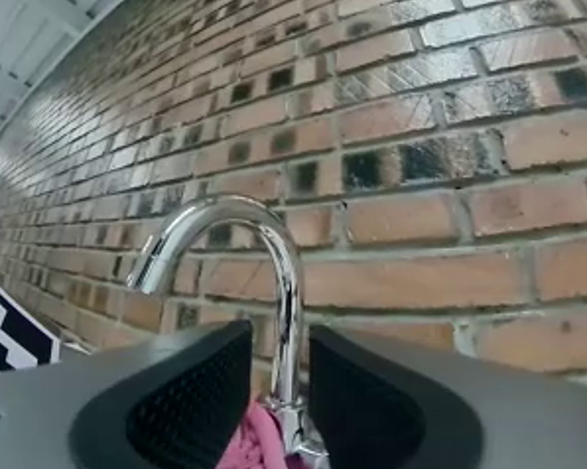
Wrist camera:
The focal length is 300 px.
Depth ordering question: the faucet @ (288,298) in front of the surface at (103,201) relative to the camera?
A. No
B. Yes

B.

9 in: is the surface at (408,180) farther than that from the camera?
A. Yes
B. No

A.

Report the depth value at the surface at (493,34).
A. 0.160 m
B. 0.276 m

B.

